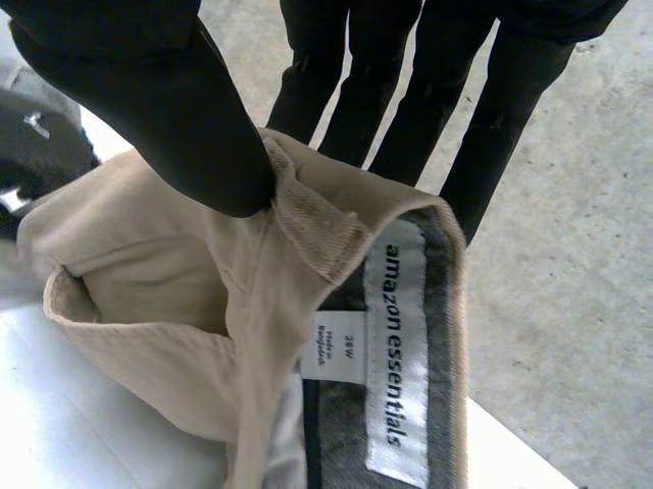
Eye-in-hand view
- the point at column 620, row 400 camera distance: 25 inches.
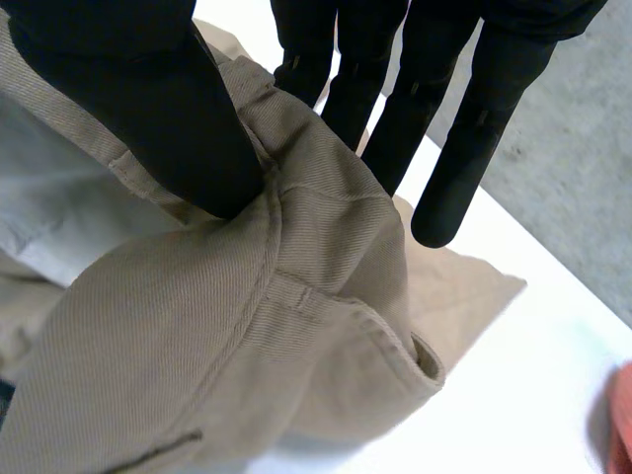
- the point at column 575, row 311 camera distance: 21 inches.
